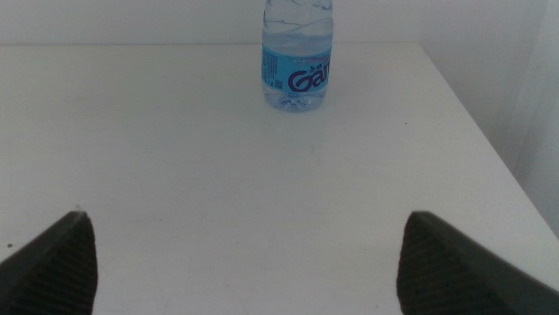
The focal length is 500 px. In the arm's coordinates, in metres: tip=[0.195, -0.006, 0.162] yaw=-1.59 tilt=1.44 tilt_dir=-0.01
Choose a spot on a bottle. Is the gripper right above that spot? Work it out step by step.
Bottle: pixel (296, 33)
Going straight down, the gripper lands: below the image
Error right in the image ≈ 0.057 m
Error up in the image ≈ 0.335 m
Image right, in the arm's axes = (cos(yaw), sin(yaw)) = (cos(-1.59), sin(-1.59)) = (-0.019, -1.000)
Image up, in the arm's axes = (-sin(yaw), cos(yaw)) = (1.000, -0.019)
Move = error right · image right + error up · image up = 0.057 · (-0.019, -1.000) + 0.335 · (1.000, -0.019) = (0.334, -0.063) m
Goal = tip + move = (0.195, -0.006) + (0.334, -0.063) = (0.529, -0.069) m
Length of the move = √(0.334² + (-0.063)²) = 0.340 m
Lined up (within 0.02 m)? 0.340 ≥ 0.02, so no
